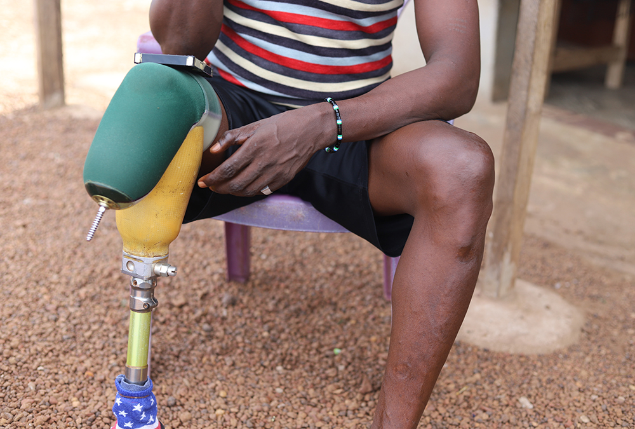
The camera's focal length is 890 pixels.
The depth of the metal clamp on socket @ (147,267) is 3.8 ft.
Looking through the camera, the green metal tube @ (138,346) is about 3.9 ft away.
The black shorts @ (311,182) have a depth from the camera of 4.3 ft.
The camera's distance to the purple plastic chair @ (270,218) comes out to 4.5 ft.
